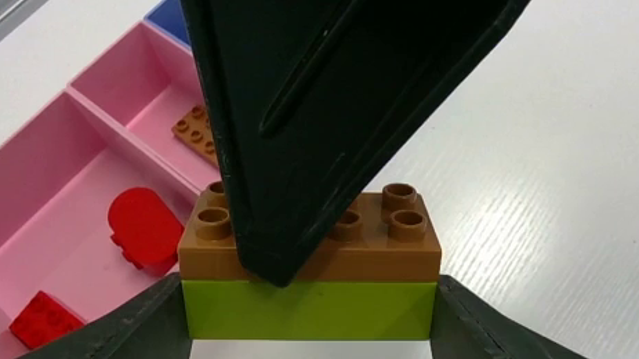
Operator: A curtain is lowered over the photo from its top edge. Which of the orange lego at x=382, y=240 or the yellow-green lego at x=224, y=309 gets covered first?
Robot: The orange lego
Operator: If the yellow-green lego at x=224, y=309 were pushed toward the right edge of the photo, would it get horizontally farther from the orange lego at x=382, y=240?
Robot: No
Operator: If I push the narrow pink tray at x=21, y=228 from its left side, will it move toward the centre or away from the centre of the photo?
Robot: Toward the centre
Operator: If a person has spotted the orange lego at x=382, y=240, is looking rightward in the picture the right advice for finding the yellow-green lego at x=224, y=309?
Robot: No
